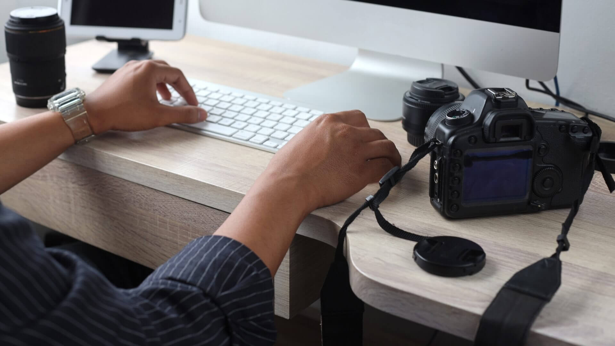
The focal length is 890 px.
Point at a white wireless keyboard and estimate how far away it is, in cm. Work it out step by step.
Position in the image: (245, 116)
Endpoints: (159, 100), (308, 124)
Apparent size = √((308 − 159)² + (124 − 100)²) = 151 px
Actual size ≈ 18.4 cm
Depth = focal length × actual size / apparent size = 890 × 18.4 / 151 = 108.5 cm
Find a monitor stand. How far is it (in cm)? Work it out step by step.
Position in the image: (369, 85)
Endpoints: (286, 97), (443, 70)
Apparent size = √((443 − 286)² + (97 − 70)²) = 159 px
Actual size ≈ 21.3 cm
Depth = focal length × actual size / apparent size = 890 × 21.3 / 159 = 119.2 cm
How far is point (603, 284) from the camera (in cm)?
79.6
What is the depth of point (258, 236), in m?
0.85
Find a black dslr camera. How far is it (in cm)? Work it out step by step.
Position in the image: (505, 156)
Endpoints: (431, 157), (588, 154)
Apparent size = √((588 − 431)² + (157 − 154)²) = 157 px
Actual size ≈ 15.3 cm
Depth = focal length × actual size / apparent size = 890 × 15.3 / 157 = 86.7 cm
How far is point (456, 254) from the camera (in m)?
0.81
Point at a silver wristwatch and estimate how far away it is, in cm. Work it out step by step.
Position in the image: (73, 113)
Endpoints: (62, 92), (88, 141)
Apparent size = √((88 − 62)² + (141 − 92)²) = 55 px
Actual size ≈ 6.4 cm
Depth = focal length × actual size / apparent size = 890 × 6.4 / 55 = 103.6 cm
